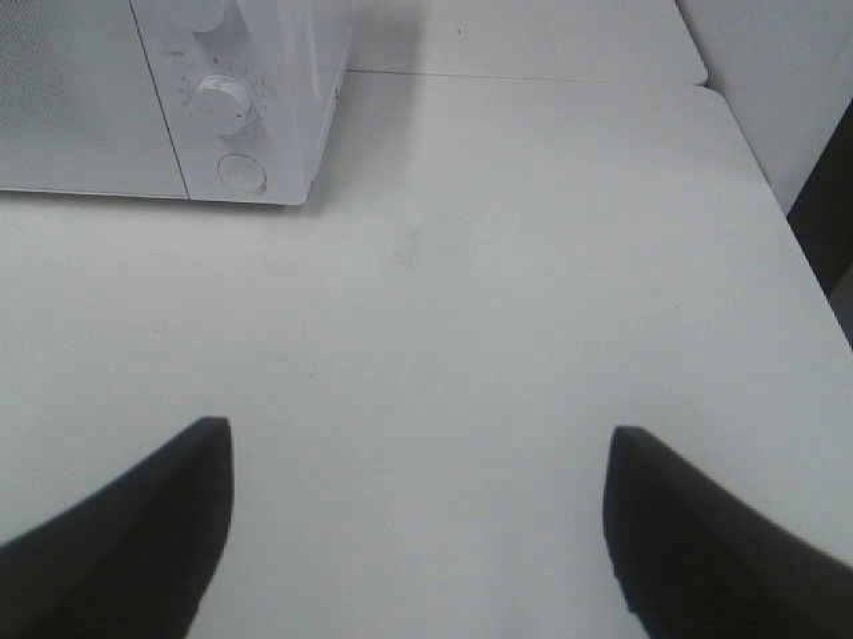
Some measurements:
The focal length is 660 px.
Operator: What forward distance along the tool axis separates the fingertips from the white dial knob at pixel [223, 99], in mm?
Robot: 363
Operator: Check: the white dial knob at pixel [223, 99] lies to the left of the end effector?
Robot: Yes
